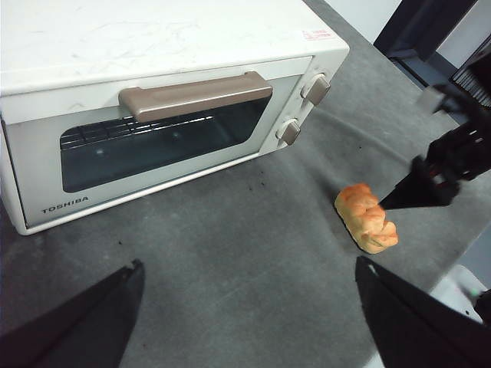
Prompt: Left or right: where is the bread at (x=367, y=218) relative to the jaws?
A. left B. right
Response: B

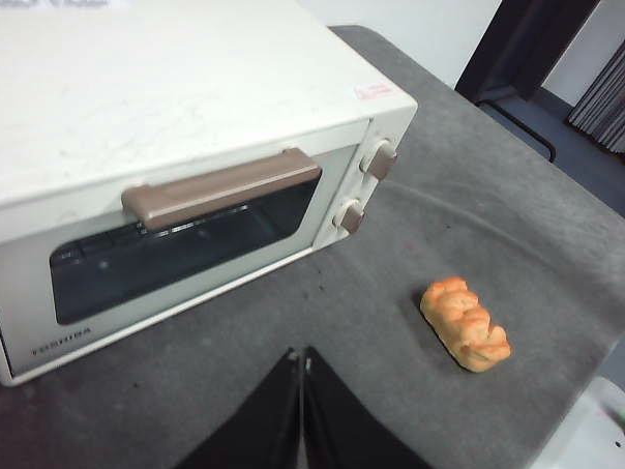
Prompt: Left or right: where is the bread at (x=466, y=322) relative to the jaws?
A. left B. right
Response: B

